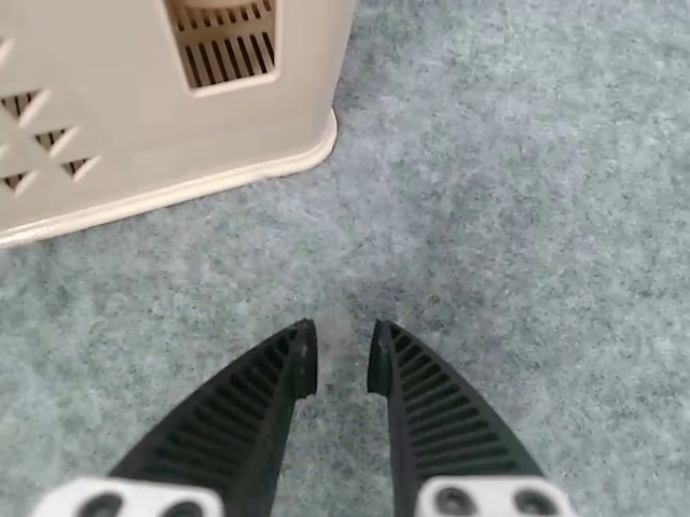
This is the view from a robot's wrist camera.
Prompt: Need depth of point (576,55) from the camera. Use cm. Digits only.
Response: 21.1

Prompt: What is the distance between the camera and point (674,305) in cm? Digits only.
Response: 18.4

Prompt: Going by depth from the camera, is point (205,30) the nearer one relative to point (430,278)? Answer yes or no.
Response: Yes

Prompt: quick q: point (397,290) under 20 centimeters from the cam? Answer yes or no.
Response: Yes

